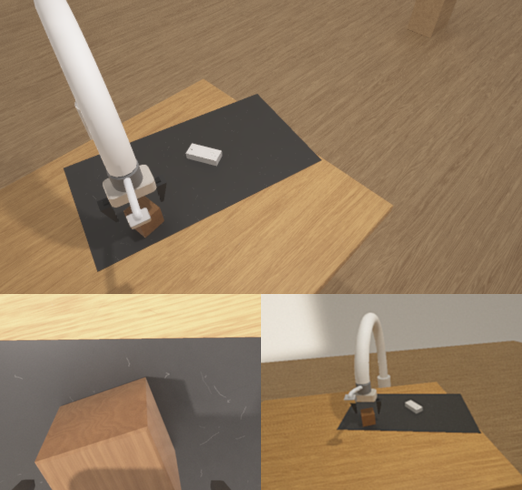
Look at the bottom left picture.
From the spot at pixel (207, 434), how far is the block at (113, 460), in m? Digits only.
Answer:
0.084
distance from the spot at pixel (119, 465) to the spot at pixel (149, 322), in m? Digits only.
Answer:
0.080
How far off is the block at (113, 460) from whoever took this picture, in m? Digits only.
Answer:
0.151
Guess how far the spot at pixel (172, 459) is from the lens. [m] Digits only.
Answer:
0.191
distance camera the spot at pixel (207, 434)
[m] Digits only.
Answer:
0.211
camera to the spot at pixel (61, 318) distance pls
[m] Digits only.
Answer:
0.181
Depth estimate for the spot at pixel (55, 384), please. [m] Digits only.
Answer:
0.198
